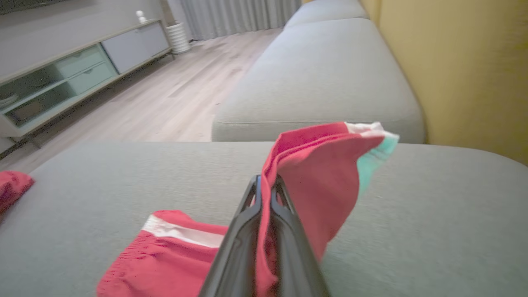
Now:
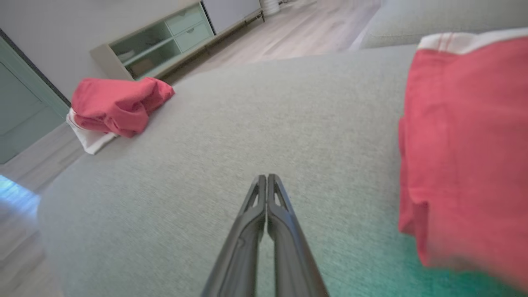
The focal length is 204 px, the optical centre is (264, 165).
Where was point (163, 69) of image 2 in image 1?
[56, 113]
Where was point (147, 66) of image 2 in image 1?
[36, 109]
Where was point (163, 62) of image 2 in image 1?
[56, 104]
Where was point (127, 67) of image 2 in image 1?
[8, 113]
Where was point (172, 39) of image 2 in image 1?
[65, 82]
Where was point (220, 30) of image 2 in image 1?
[125, 69]
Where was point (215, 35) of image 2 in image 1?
[119, 75]
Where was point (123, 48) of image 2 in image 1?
[3, 92]
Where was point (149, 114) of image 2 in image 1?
[4, 211]
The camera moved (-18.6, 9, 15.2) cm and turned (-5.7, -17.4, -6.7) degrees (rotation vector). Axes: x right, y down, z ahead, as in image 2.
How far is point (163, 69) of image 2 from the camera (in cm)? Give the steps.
Match in image 1: (56, 113)
Lens distortion: too large to triangulate
Depth by eye ≈ 179.9 cm
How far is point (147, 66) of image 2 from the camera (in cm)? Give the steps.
Match in image 1: (36, 109)
Lens distortion: too large to triangulate
Depth by eye ≈ 187.3 cm
